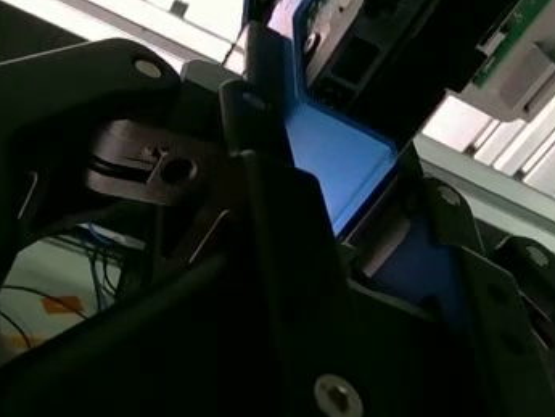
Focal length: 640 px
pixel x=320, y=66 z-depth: 13 cm
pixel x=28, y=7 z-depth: 34 cm
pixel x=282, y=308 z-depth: 7 cm
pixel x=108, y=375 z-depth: 7 cm
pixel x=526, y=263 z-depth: 12 cm
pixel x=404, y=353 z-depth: 9 cm
